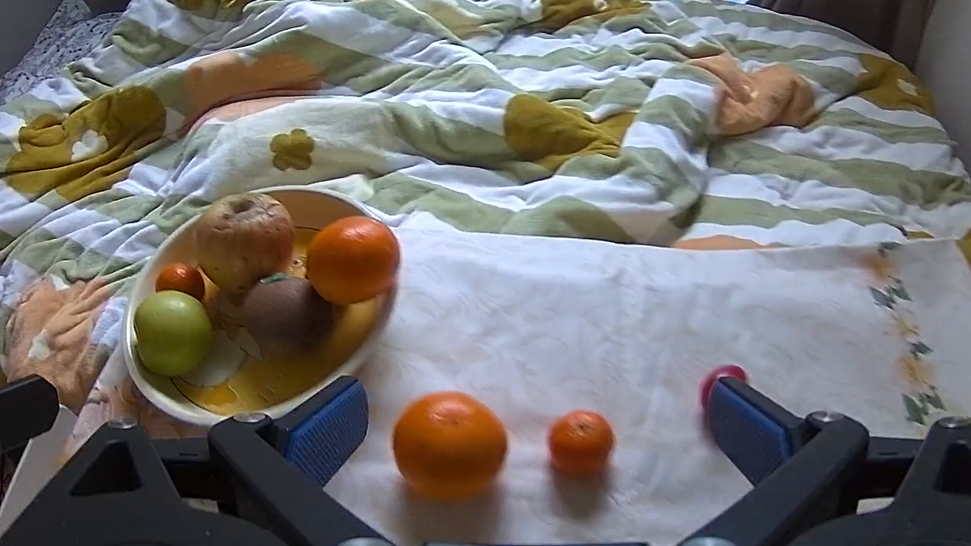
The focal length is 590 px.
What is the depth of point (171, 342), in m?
0.296
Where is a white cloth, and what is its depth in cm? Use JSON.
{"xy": [645, 305], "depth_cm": 37.6}
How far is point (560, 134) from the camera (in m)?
0.749
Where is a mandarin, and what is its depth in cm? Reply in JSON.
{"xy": [580, 440], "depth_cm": 28.4}
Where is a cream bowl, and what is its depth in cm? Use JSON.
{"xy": [159, 384], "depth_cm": 29.8}
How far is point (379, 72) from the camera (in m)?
0.882
